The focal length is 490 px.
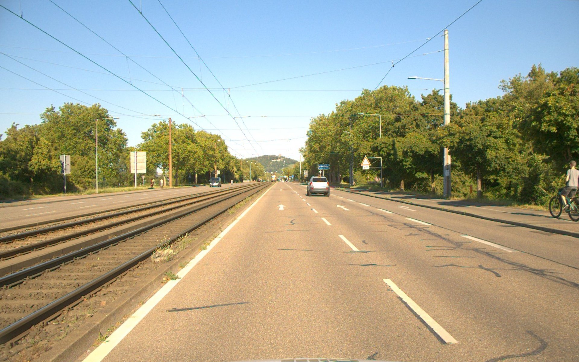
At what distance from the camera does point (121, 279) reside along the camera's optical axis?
7.91 m

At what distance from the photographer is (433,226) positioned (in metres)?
16.0

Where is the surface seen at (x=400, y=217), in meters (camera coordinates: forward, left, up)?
(19.64, -4.30, -1.50)

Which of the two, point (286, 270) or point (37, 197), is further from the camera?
point (37, 197)

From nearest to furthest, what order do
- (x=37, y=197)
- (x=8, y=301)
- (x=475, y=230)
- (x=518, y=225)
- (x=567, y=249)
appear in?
(x=8, y=301), (x=567, y=249), (x=475, y=230), (x=518, y=225), (x=37, y=197)

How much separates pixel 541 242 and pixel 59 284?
35.3 ft

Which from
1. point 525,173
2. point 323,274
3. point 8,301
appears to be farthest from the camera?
point 525,173

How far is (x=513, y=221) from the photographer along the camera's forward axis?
57.0ft

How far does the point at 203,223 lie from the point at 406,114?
2322 inches

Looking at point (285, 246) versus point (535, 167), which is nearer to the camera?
point (285, 246)

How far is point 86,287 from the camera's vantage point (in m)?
7.61

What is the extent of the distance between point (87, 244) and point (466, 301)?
947 centimetres

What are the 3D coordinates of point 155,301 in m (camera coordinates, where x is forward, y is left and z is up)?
(6.07, 1.73, -1.46)

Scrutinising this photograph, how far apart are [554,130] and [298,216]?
432 inches

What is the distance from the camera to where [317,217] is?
19332mm

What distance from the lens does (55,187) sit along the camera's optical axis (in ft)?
164

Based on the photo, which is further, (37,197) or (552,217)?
(37,197)

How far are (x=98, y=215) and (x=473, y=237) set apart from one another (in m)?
15.9

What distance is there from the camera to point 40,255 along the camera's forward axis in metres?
9.83

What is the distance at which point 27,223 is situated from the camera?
58.7ft

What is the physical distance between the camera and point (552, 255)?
996 centimetres

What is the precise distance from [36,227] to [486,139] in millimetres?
22534

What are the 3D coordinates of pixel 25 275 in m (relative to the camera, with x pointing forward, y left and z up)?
(8.05, 4.44, -1.54)
